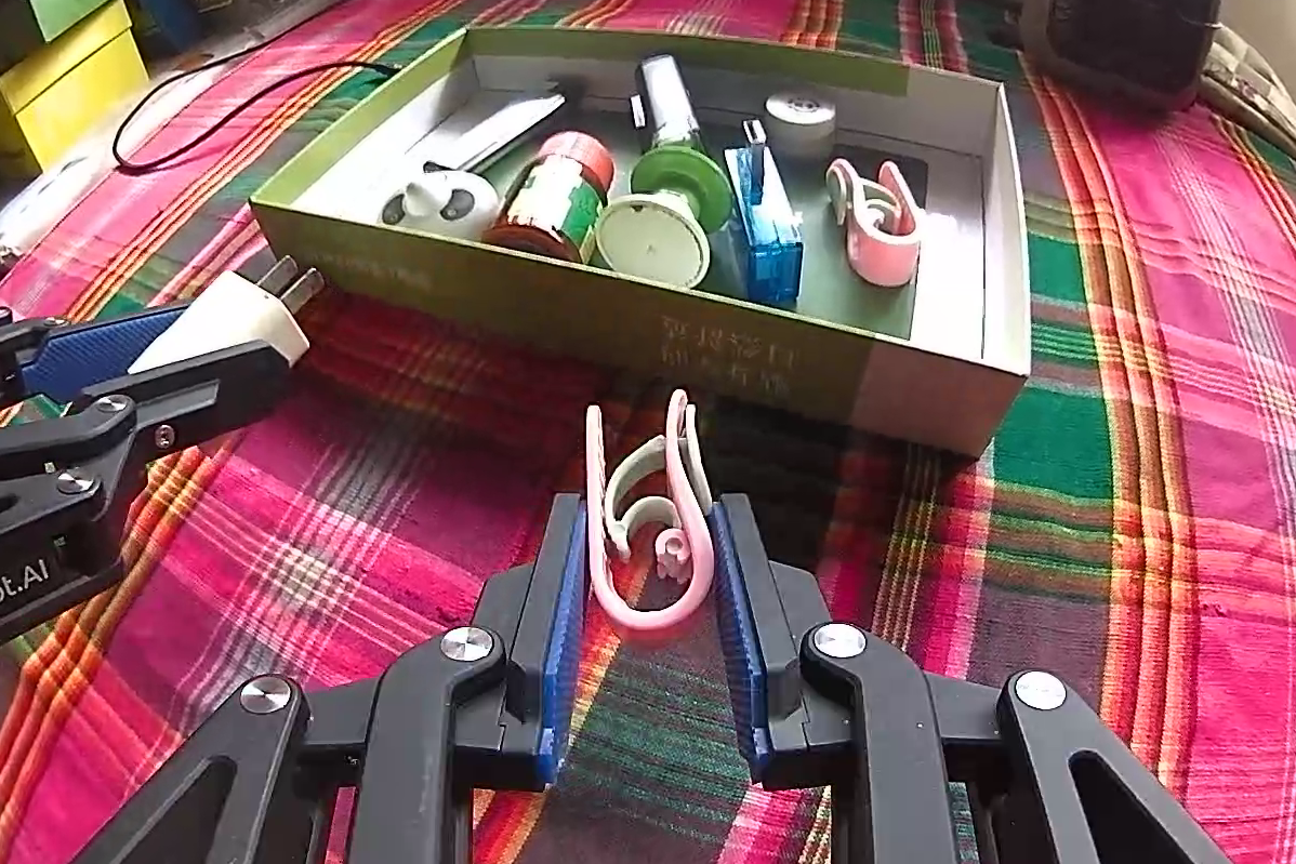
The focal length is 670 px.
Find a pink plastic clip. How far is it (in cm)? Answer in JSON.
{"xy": [686, 542], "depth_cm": 11.0}
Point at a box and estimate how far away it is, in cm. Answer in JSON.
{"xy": [931, 361], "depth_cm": 13.7}
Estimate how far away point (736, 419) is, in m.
0.171
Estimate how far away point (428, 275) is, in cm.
18.4
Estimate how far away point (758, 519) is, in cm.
15.2
